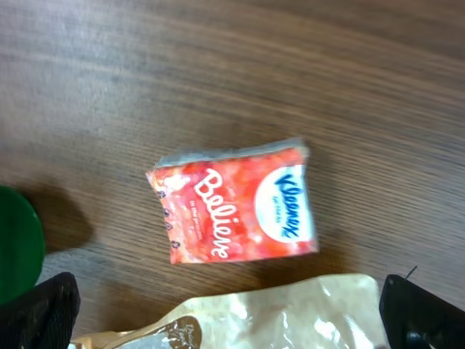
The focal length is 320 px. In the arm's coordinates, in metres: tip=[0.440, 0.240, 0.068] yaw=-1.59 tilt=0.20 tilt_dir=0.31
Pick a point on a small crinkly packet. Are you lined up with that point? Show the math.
Small crinkly packet: at (231, 192)
Where the gripper would land: (236, 229)
Offset right in the image ≈ -0.002 m
Offset up in the image ≈ 0.017 m
Image right, in the arm's axes = (cos(yaw), sin(yaw)) = (cos(-1.59), sin(-1.59)) = (-0.019, -1.000)
Image up, in the arm's axes = (-sin(yaw), cos(yaw)) = (1.000, -0.019)
Move = offset right * image right + offset up * image up = -0.002 * (-0.019, -1.000) + 0.017 * (1.000, -0.019) = (0.017, 0.002) m
Goal = tip + move = (0.440, 0.240) + (0.017, 0.002) = (0.457, 0.242) m
Distance to move = sqrt(0.017^2 + 0.002^2) = 0.017 m
Lined up (within 0.02 m)? 0.017 < 0.02, so yes
